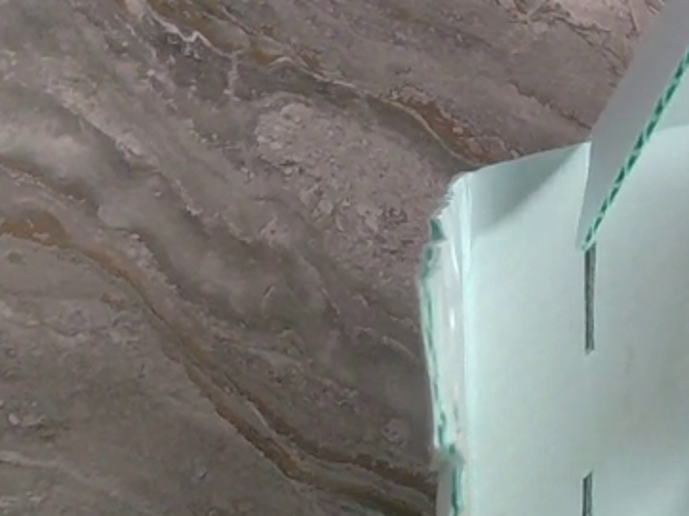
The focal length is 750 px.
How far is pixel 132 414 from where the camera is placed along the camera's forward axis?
0.457ft

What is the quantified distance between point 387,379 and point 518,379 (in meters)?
0.064

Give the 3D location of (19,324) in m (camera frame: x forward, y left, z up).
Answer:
(0.138, 0.056, -0.012)

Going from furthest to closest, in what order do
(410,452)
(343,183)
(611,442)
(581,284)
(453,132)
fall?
(453,132)
(343,183)
(410,452)
(611,442)
(581,284)

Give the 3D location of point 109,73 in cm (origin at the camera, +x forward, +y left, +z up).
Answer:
(17.5, 5.1, 4.0)

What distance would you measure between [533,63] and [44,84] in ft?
0.563

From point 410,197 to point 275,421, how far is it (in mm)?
79

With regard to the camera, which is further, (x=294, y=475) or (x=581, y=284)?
(x=294, y=475)

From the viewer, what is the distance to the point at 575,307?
120 mm

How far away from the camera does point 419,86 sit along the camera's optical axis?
231mm

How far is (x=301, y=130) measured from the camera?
0.196 metres

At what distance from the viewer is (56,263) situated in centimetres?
14.7

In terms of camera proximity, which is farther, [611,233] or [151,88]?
[151,88]

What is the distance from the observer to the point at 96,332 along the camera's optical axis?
144 mm

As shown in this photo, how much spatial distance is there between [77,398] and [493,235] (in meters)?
0.081

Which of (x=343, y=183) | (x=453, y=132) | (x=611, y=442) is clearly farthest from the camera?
(x=453, y=132)

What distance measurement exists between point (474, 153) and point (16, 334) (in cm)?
14.1

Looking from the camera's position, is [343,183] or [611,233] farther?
[343,183]

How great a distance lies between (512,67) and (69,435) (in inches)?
7.67

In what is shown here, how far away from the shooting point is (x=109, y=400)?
13.8 cm

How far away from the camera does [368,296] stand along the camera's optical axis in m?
0.180

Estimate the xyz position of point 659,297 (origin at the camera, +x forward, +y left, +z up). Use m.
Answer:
(0.142, -0.063, -0.008)

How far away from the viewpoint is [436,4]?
258mm
